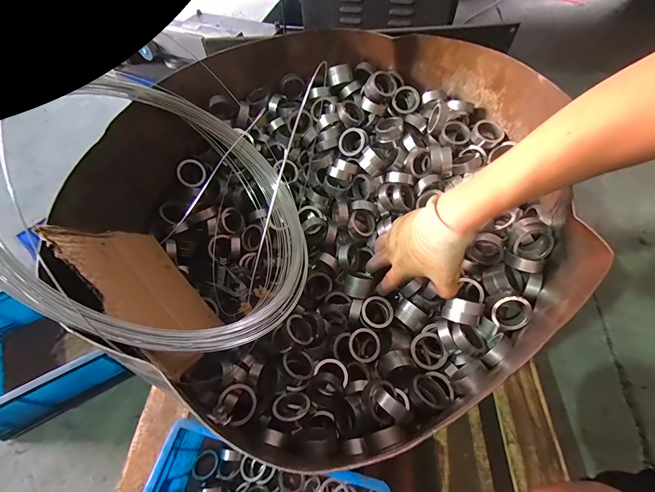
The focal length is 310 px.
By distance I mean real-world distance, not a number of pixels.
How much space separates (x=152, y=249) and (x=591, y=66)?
8.175 ft

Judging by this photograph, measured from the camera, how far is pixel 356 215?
503 millimetres

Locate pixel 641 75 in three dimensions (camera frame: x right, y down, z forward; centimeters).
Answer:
(23.9, -13.0, 23.8)

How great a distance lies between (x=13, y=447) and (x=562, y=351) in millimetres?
1239

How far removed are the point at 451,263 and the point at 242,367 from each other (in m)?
0.288

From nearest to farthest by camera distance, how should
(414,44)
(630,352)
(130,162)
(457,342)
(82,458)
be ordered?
(457,342) < (130,162) < (414,44) < (82,458) < (630,352)

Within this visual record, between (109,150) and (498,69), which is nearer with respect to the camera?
(109,150)

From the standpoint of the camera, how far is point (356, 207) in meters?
0.488

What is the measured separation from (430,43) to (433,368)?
0.479 meters

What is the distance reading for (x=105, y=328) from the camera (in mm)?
243

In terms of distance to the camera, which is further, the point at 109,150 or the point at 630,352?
the point at 630,352

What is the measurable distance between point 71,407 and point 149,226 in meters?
0.582

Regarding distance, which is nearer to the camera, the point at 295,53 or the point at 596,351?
the point at 295,53

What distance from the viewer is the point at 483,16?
2021 millimetres

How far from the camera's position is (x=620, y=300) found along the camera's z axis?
0.805 metres

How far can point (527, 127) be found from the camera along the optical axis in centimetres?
42.6

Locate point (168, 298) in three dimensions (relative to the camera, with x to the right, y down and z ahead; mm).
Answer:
(-196, 65, 386)

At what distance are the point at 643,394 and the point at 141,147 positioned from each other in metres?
1.093

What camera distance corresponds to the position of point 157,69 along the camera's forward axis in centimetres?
88.0

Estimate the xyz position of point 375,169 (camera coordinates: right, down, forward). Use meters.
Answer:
(0.076, -0.120, 0.490)

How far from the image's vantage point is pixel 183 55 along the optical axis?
0.804m

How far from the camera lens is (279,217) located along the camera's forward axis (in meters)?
0.503

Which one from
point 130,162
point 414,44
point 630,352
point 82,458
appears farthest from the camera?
point 630,352
